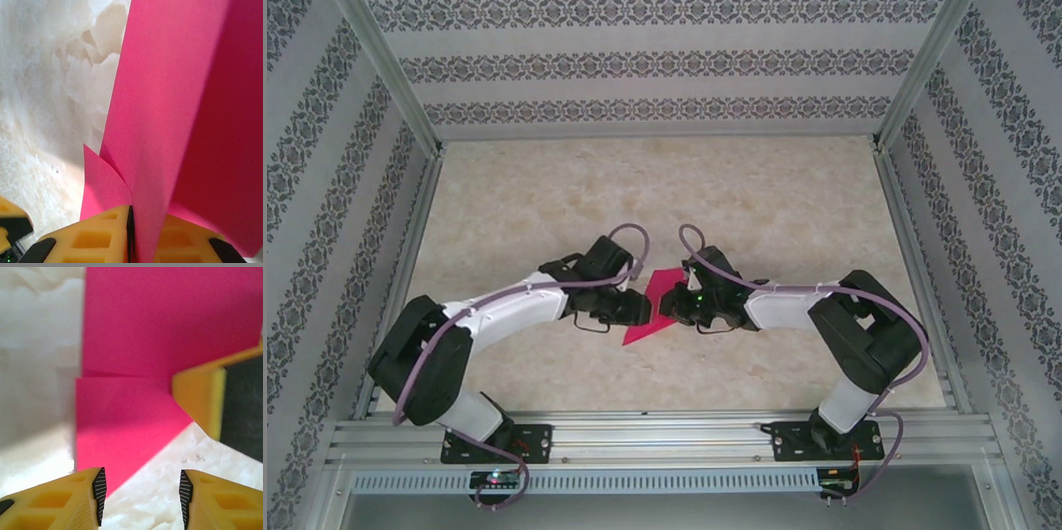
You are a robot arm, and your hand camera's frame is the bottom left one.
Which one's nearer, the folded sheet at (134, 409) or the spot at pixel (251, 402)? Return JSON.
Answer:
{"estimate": "spot at pixel (251, 402)"}
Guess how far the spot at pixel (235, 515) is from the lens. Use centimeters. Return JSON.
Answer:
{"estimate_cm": 5.7}
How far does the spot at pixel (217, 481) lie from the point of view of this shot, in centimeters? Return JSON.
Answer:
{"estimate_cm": 7.6}
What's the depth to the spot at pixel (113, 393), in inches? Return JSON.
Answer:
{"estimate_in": 5.4}
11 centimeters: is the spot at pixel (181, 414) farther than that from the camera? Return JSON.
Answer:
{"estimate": true}
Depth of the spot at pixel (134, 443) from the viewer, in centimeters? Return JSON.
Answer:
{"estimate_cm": 14.8}
